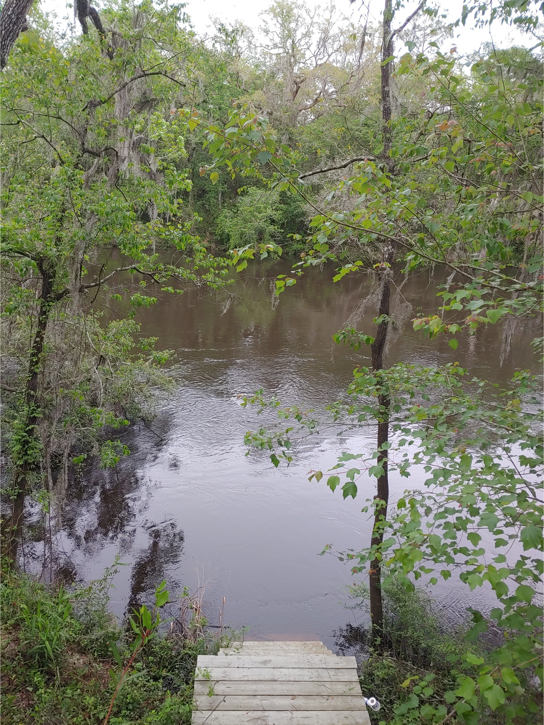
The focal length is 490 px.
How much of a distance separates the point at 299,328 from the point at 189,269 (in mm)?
12260

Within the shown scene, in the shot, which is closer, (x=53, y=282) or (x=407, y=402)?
(x=407, y=402)

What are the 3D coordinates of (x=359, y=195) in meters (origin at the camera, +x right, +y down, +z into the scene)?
(0.79, -1.51, 4.41)

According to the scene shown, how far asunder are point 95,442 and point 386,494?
4.44m

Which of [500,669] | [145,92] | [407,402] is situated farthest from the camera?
[145,92]

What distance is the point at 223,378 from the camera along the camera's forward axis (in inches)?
583

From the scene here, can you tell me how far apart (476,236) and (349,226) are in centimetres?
112

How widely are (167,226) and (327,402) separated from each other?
259 inches

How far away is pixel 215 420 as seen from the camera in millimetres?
12289

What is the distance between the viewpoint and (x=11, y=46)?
4430 mm

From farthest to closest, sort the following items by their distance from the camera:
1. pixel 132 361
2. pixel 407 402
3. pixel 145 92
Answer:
1. pixel 132 361
2. pixel 145 92
3. pixel 407 402

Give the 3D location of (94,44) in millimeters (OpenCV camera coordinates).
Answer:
(-2363, -4214, 6465)

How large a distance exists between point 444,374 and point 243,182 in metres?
33.0

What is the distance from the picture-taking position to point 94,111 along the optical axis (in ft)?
22.1

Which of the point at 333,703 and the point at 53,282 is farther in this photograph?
the point at 53,282

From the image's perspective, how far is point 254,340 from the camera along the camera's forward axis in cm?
1866

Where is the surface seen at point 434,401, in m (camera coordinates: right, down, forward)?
(3.95, 0.94, 11.83)

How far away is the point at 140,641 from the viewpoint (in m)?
2.26

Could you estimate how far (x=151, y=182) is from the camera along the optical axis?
6.84 meters

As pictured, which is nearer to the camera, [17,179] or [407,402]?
[407,402]

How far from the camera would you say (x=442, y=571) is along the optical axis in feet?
9.56

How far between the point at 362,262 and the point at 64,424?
485cm

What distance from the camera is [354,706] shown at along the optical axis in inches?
160
